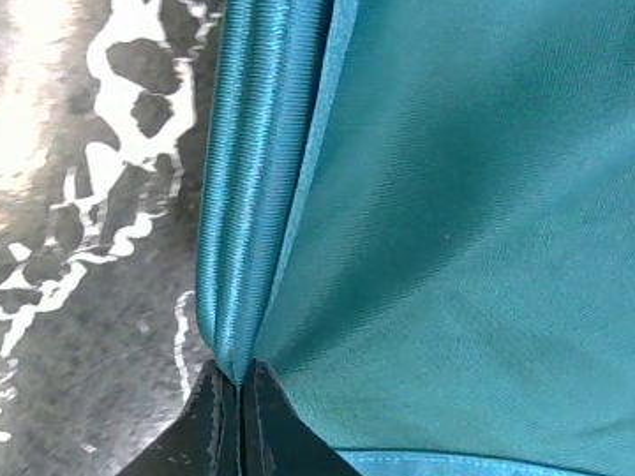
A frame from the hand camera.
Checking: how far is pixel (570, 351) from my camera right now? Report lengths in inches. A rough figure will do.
7 in
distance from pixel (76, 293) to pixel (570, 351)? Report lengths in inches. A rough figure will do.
5 in
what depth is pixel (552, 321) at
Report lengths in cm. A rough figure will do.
17 cm
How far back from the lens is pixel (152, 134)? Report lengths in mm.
157 mm
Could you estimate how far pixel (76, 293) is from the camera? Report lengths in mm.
173 mm
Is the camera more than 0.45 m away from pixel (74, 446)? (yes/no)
No
